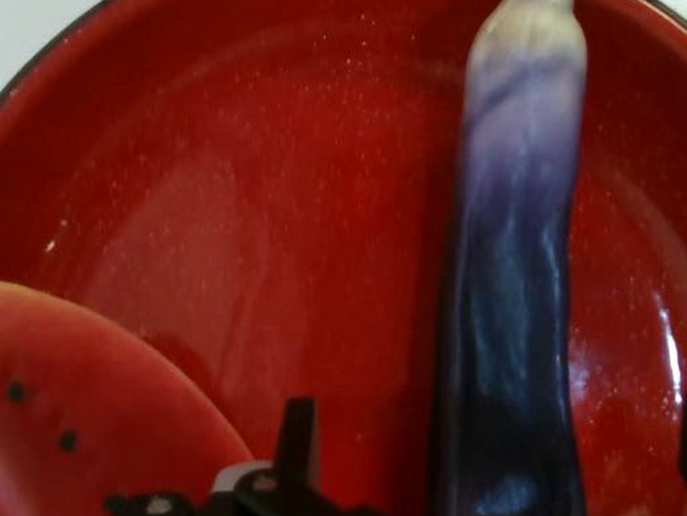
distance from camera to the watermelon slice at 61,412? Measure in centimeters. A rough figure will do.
Approximately 18cm.

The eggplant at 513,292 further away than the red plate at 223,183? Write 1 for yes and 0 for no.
0

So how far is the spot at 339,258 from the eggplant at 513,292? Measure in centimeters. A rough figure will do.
Approximately 6cm.

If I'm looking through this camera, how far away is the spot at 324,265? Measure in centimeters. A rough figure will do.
Approximately 24cm.

